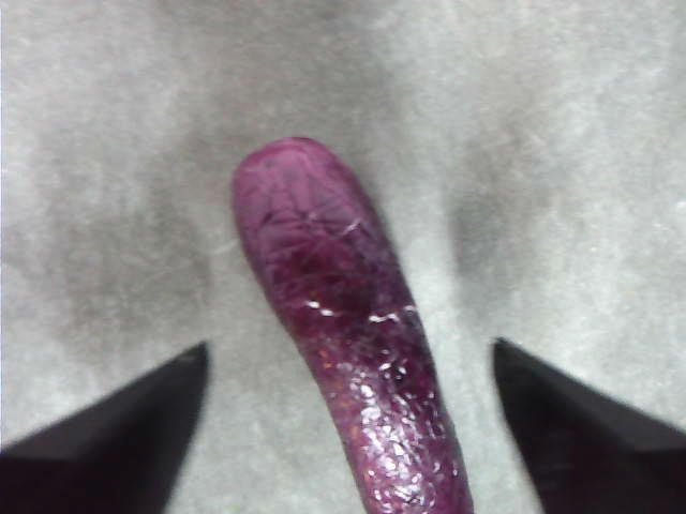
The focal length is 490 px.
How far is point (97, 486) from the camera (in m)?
0.084
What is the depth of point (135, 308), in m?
0.159
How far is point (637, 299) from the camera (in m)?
0.177
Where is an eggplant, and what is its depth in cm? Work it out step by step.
Pixel: (323, 259)
Endpoints: (304, 359), (415, 307)
Size in pixels = √((415 − 304)² + (359 − 307)²) = 123 px
True size ≈ 3.5 cm
Distance = focal length × true size / size in pixels = 490 × 3.5 / 123 = 13.9 cm
